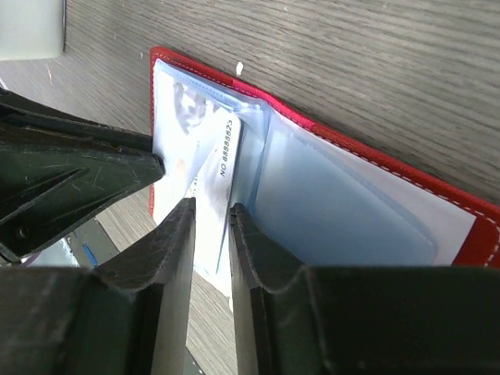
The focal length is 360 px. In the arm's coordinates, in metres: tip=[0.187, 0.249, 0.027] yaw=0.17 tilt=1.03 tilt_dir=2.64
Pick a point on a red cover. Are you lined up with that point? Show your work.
Red cover: at (488, 245)
Where the gripper would land, going straight down: (221, 204)
Error right in the image ≈ 0.090 m
Error up in the image ≈ 0.020 m, ignoring height (the point only appears below the landing spot because of the viewpoint)
Image right, in the arm's axes = (cos(yaw), sin(yaw)) = (cos(0.17), sin(0.17)) = (0.986, 0.169)
Image up, in the arm's axes = (-sin(yaw), cos(yaw)) = (-0.169, 0.986)
Move = error right · image right + error up · image up = 0.090 · (0.986, 0.169) + 0.020 · (-0.169, 0.986) = (0.085, 0.035) m
New position = tip + move = (0.187, 0.249) + (0.085, 0.035) = (0.272, 0.284) m
Length of the move = √(0.085² + 0.035²) = 0.092 m
Lined up (within 0.02 m)? 0.092 ≥ 0.02, so no
